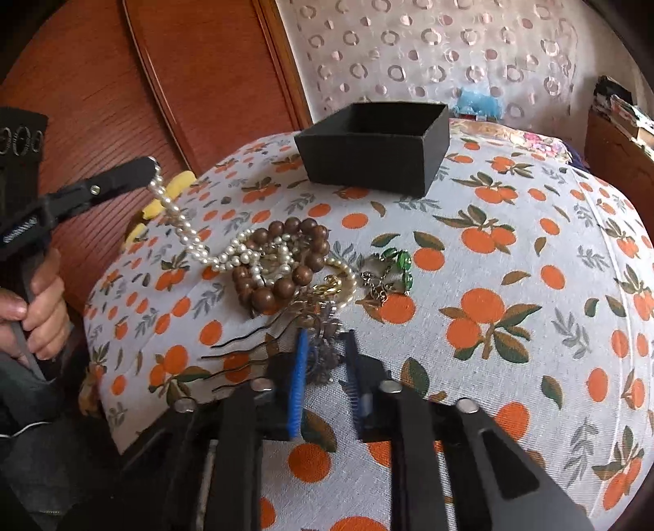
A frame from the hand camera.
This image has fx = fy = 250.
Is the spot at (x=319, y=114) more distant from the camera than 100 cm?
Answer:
yes
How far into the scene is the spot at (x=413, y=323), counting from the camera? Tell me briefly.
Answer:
13 cm, roughly.
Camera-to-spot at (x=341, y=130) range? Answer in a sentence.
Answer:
The depth is 27 cm.
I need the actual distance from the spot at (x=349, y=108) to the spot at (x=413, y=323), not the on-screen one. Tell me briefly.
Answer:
Close to 28 cm.
